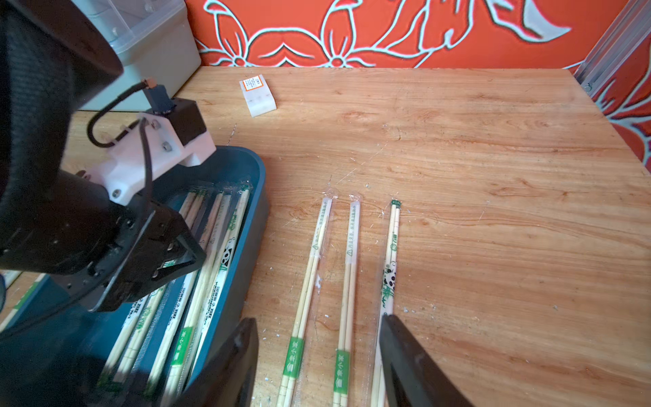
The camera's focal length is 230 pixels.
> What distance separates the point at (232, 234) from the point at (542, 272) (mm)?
322 millimeters
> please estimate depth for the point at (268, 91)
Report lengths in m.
0.42 meters
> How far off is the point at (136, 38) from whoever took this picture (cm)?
37 centimeters
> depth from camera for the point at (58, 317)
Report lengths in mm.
201 millimeters
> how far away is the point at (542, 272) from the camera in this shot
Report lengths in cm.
22 centimeters
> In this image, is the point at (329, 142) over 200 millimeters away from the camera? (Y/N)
Y
